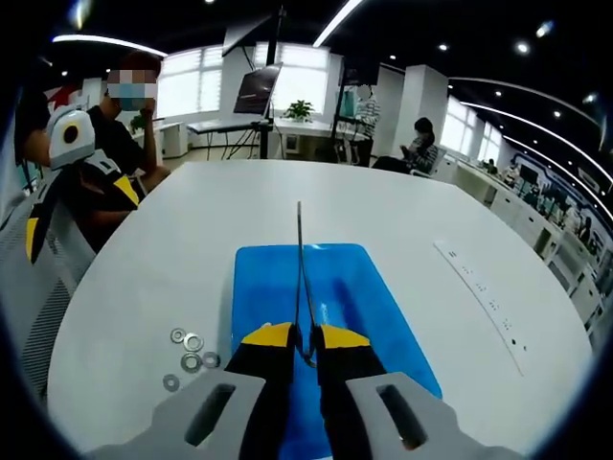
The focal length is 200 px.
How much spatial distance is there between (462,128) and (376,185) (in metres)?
5.670

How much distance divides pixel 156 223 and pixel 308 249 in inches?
10.52

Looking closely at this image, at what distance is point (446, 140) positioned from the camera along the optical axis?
379.5 centimetres

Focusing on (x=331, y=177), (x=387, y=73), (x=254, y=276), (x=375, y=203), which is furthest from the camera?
(x=387, y=73)

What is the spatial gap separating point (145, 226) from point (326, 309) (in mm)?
309

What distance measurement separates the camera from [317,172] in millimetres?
564

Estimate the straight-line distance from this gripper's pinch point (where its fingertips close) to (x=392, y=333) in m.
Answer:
0.063

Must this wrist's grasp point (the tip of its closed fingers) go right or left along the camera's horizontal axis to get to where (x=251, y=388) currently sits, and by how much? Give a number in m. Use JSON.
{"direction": "left", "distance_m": 0.022}

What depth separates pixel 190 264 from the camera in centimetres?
21.4

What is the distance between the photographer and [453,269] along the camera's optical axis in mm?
262

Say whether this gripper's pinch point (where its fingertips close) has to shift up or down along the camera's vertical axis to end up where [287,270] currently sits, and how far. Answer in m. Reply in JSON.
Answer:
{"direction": "up", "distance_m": 0.026}

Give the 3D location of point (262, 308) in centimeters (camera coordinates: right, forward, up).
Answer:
(-4.3, 18.1, -7.1)

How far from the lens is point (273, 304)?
0.186 meters

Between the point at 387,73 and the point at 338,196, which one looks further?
the point at 387,73

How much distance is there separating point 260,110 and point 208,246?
615mm

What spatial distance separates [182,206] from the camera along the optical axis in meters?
0.324

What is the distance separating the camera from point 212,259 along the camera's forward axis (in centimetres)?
22.7

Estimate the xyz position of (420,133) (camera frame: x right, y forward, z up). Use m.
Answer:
(1.171, 1.681, 1.042)

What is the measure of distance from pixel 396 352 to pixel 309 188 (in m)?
0.381

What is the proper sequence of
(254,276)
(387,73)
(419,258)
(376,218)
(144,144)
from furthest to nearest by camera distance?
(387,73)
(144,144)
(376,218)
(419,258)
(254,276)

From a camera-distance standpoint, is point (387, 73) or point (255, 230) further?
point (387, 73)

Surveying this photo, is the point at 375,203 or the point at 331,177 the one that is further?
the point at 331,177

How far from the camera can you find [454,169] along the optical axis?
85.24 inches

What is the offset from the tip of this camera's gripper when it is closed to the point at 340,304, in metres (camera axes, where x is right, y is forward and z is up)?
(0.030, 0.070, -0.010)

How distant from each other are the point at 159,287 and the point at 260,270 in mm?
123

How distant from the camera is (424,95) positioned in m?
2.727

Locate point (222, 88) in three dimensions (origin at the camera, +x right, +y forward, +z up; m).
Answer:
(-1.764, 3.138, 3.024)
